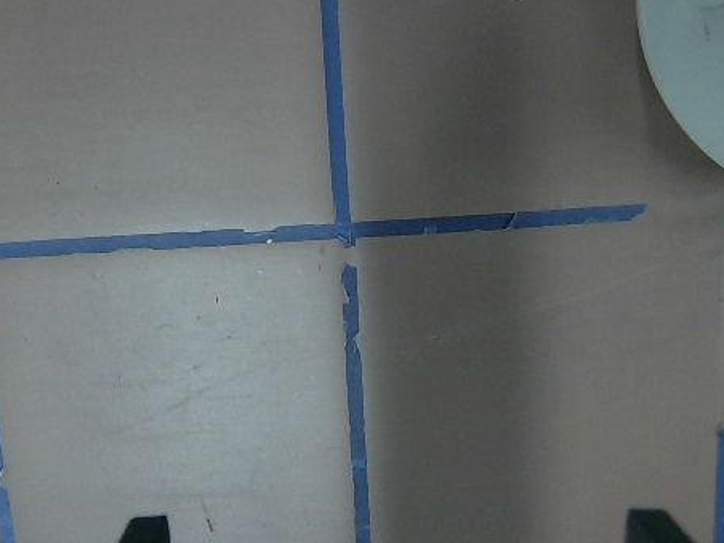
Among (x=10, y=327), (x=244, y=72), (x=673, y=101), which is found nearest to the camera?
(x=673, y=101)

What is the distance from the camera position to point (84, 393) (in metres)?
0.477

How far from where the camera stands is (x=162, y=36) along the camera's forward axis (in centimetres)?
43.3

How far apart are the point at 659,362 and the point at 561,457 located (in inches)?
3.44

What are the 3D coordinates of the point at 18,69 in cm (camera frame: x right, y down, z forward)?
(-20.5, -12.0, 43.4)

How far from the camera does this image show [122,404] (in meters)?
0.479

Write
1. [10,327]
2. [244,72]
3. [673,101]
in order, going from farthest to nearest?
[10,327] > [244,72] > [673,101]

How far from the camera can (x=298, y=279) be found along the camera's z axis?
1.525 feet

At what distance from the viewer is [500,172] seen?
0.454 m

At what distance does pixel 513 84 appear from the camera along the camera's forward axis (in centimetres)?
44.4

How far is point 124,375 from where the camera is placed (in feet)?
1.558

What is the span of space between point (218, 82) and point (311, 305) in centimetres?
14.7

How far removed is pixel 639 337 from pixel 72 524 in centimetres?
39.3

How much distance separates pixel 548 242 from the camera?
1.521 feet

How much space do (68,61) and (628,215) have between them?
351 millimetres

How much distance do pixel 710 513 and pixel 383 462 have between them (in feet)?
0.723

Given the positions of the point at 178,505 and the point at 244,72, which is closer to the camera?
the point at 244,72

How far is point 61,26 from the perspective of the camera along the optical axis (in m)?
0.430

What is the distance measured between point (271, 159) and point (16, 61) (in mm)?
161

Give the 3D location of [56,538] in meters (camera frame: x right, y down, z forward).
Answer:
(-0.207, 0.181, 0.498)

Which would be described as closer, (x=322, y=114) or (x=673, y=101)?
(x=673, y=101)

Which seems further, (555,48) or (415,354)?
(415,354)

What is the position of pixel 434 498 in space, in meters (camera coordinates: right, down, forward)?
(0.048, 0.151, 0.497)
